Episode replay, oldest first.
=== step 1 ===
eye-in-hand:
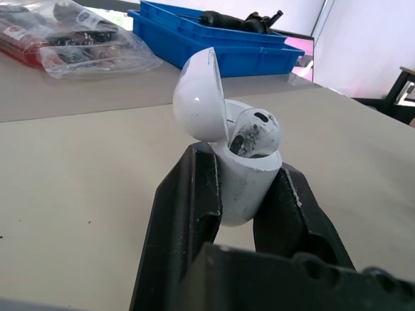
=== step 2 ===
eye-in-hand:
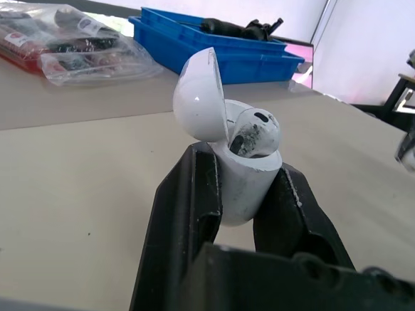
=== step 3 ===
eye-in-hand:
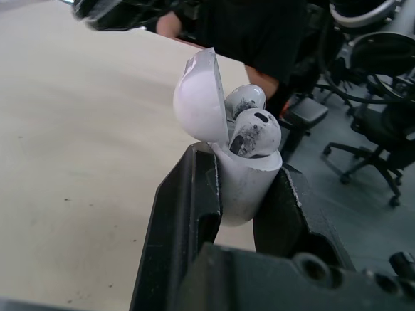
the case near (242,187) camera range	0.074 m
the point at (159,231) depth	0.062 m
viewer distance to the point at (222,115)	0.070 m
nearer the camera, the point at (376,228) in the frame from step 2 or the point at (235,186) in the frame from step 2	the point at (235,186) in the frame from step 2
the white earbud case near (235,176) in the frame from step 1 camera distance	0.072 m
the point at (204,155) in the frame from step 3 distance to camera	0.075 m
